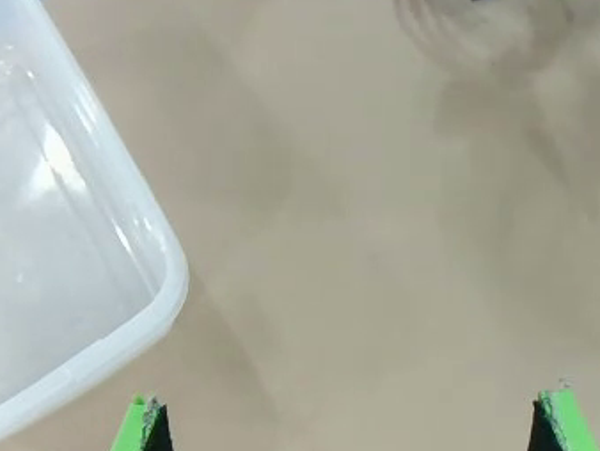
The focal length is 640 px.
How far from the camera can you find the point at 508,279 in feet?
1.544

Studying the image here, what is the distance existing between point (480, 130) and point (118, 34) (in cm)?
32.2

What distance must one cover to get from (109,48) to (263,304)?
10.28 inches

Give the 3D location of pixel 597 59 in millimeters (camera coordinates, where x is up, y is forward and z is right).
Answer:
(161, 556, 281)

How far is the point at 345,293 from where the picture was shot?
18.14 inches

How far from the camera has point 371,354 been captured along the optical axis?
446 mm

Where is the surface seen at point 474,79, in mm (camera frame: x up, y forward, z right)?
(128, 536, 150)

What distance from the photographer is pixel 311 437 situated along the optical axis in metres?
0.422

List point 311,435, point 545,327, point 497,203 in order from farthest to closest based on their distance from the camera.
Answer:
point 497,203, point 545,327, point 311,435

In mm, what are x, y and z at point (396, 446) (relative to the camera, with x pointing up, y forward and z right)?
(-152, 422, 65)

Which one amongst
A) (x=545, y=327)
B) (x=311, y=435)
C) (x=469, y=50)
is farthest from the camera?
(x=469, y=50)

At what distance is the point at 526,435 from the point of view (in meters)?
0.427

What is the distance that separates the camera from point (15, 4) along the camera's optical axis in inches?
17.06

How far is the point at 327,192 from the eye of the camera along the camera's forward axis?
0.489 m

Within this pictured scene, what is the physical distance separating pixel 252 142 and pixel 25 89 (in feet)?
0.667

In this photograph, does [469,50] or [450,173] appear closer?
[450,173]

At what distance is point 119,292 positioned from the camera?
0.451 m

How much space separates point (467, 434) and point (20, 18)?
1.460ft

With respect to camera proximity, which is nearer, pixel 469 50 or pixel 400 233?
pixel 400 233

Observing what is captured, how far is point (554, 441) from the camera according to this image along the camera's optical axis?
11.7 cm

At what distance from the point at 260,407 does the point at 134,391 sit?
0.088m

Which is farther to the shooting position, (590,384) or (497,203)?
(497,203)
